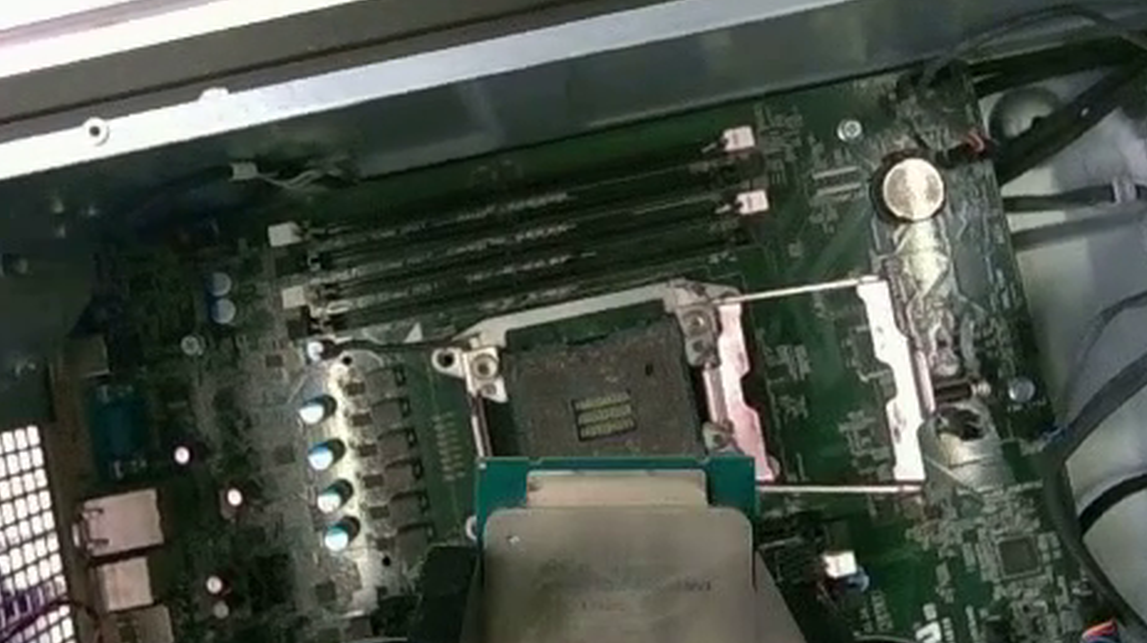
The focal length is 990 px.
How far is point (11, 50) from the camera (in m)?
0.359
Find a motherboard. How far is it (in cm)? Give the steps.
Pixel: (855, 371)
Opposite edges: (79, 518), (1036, 367)
Span in pixels = sqrt((1036 - 79)**2 + (518 - 367)**2) = 969 px
True span ~ 30.2 cm
Depth = focal length * true span / span in pixels = 990 * 30.2 / 969 = 30.9 cm
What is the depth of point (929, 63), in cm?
32.3
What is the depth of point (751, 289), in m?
0.323
